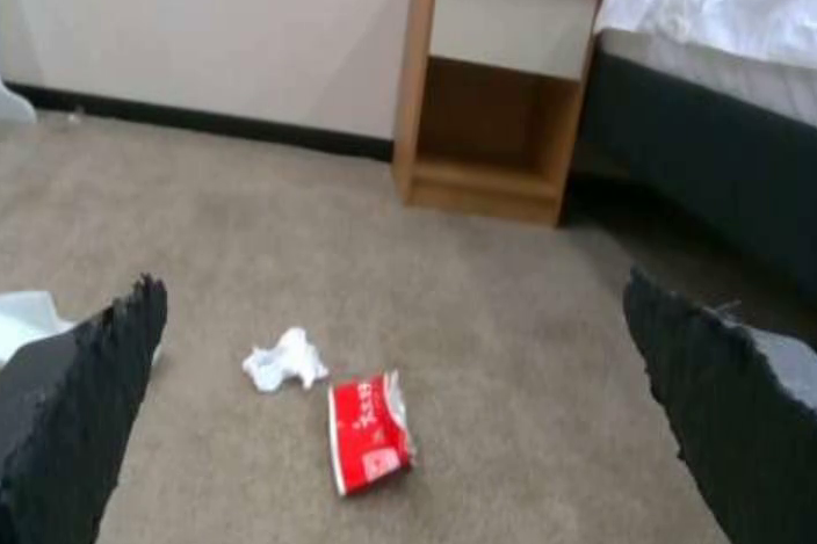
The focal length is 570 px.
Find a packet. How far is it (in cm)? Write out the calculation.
Pixel: (368, 435)
Opposite edges: (329, 441), (408, 426)
Span in pixels = √((408 − 329)² + (441 − 426)²) = 80 px
True span ≈ 9.5 cm
Distance = focal length × true span ÷ span in pixels = 570 × 9.5 ÷ 80 = 67.7 cm
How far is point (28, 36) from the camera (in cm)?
151.6
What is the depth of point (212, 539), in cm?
54.1
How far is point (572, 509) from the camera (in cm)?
64.2
